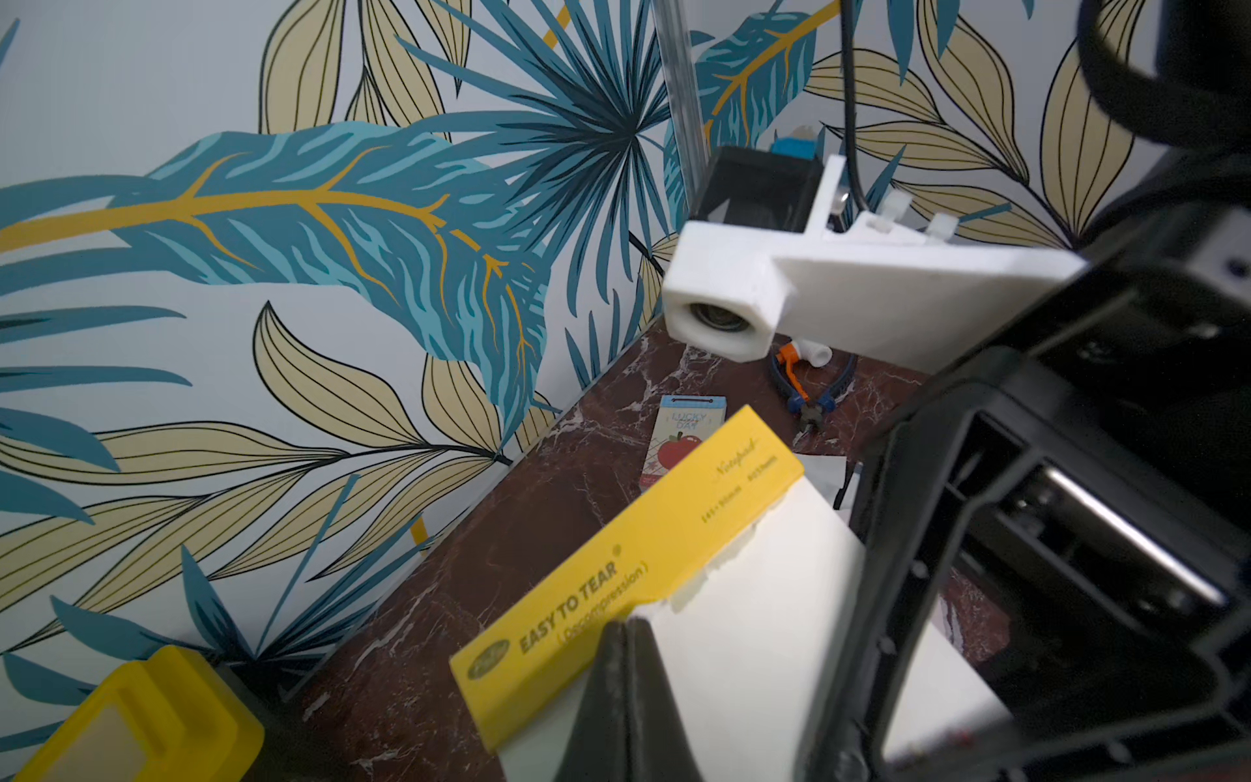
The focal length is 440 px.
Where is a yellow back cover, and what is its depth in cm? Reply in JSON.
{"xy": [657, 544], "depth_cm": 10.0}
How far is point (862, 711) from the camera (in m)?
0.084
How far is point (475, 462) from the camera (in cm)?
64.5
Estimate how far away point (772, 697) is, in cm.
9.1
